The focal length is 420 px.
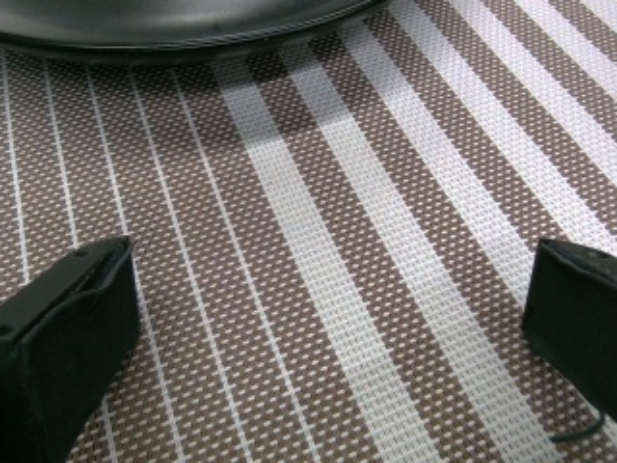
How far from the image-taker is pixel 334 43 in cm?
14.3

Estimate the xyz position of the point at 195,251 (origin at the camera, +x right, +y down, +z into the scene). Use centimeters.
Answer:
(-2.9, 0.5, 10.5)

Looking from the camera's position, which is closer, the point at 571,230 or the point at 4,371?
the point at 4,371

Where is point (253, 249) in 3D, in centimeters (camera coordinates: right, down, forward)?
(-1.4, 0.5, 10.6)

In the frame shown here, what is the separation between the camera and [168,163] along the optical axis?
11.8 cm

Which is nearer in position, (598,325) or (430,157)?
(598,325)

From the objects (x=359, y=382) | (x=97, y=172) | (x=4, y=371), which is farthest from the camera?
(x=97, y=172)

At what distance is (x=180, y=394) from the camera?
8.9 cm

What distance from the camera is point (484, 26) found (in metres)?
0.149

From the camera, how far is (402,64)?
139mm

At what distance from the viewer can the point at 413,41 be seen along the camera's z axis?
0.144m

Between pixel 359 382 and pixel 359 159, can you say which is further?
pixel 359 159

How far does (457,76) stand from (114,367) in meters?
0.129

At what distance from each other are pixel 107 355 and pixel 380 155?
0.283 feet

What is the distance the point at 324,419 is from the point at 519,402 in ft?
0.139

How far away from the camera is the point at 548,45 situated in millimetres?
145

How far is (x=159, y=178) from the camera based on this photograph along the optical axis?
115 mm

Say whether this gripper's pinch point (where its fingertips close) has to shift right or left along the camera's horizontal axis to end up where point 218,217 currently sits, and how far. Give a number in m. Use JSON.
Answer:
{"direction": "left", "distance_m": 0.029}

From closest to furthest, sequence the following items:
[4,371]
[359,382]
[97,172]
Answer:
[4,371] < [359,382] < [97,172]

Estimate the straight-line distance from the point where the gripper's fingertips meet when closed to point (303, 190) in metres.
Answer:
0.020

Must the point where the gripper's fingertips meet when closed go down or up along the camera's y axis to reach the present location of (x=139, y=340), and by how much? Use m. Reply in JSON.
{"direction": "down", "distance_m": 0.018}

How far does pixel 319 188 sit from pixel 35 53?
0.081 m

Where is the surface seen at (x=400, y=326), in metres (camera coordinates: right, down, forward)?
(0.021, 0.022, 0.098)

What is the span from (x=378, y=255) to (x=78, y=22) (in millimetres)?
123

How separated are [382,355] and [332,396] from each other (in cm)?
1.4

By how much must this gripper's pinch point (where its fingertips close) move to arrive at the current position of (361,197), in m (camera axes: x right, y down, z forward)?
(0.009, -0.017, 0.000)

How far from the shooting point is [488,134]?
0.126 m
